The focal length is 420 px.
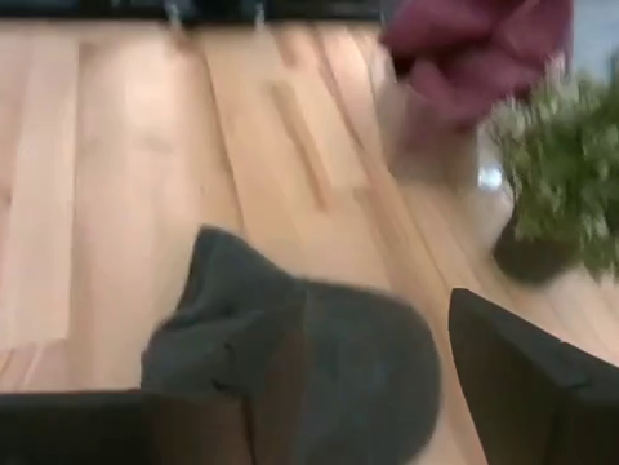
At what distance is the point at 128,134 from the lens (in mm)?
433

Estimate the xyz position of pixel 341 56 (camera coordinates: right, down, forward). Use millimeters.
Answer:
(44, -240, 570)

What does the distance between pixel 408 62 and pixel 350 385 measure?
1.046 ft

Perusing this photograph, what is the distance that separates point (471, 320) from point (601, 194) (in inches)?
8.62

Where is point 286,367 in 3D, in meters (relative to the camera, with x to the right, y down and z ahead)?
(-0.004, 0.025, 0.077)

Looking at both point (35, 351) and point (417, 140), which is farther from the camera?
point (417, 140)

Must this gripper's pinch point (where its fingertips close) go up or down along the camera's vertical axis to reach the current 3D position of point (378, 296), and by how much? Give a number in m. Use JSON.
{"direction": "down", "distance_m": 0.032}

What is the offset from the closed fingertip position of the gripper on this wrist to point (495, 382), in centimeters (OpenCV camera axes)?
(1.6, 1.0, -3.0)

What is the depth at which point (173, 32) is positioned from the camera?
0.547 m

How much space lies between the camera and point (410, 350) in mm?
288

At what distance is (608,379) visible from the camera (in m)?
0.059

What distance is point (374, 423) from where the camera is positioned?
0.267m

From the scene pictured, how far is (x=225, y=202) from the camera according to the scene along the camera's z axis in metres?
0.399

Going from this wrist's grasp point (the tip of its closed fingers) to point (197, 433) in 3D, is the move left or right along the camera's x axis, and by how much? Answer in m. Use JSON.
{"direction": "left", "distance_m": 0.031}

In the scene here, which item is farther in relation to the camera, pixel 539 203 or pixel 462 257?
pixel 462 257

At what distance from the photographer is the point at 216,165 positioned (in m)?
0.424

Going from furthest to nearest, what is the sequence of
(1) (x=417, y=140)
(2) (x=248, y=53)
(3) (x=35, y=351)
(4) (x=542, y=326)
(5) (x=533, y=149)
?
(2) (x=248, y=53) > (1) (x=417, y=140) > (4) (x=542, y=326) > (3) (x=35, y=351) > (5) (x=533, y=149)

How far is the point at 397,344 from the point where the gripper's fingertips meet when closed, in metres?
0.197

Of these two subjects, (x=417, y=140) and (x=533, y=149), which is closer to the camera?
(x=533, y=149)

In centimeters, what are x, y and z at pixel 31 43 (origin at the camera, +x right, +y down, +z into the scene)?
(-31.2, -21.4, 49.8)

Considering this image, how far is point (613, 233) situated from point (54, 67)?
552mm

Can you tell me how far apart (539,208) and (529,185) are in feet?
0.056

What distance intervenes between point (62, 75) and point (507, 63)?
0.458 m

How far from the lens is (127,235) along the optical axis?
365 mm

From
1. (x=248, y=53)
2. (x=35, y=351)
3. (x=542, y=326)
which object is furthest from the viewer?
(x=248, y=53)

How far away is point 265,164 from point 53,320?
0.741 ft

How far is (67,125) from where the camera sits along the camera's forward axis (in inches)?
16.95
